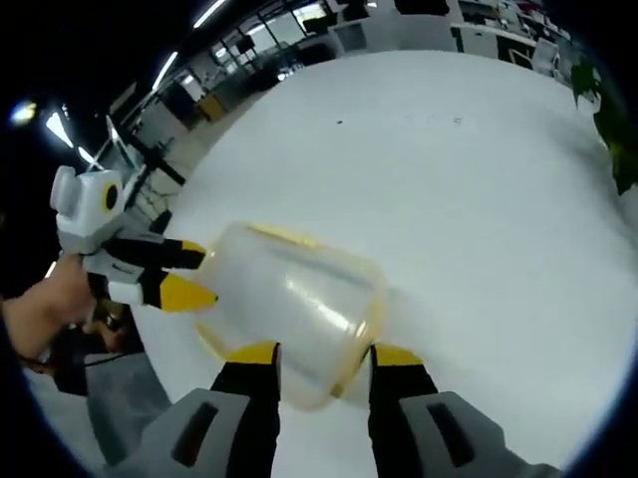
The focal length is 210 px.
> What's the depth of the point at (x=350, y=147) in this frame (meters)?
It's 0.299 meters away.
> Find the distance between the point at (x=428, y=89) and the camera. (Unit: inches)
It's roughly 12.3 inches from the lens.
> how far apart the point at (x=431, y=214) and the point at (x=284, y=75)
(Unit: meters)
It comes to 4.711 meters.
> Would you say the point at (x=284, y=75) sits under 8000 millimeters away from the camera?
Yes.
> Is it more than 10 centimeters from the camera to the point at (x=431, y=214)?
Yes.
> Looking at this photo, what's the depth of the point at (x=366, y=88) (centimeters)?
It's roughly 39.4 centimeters from the lens.
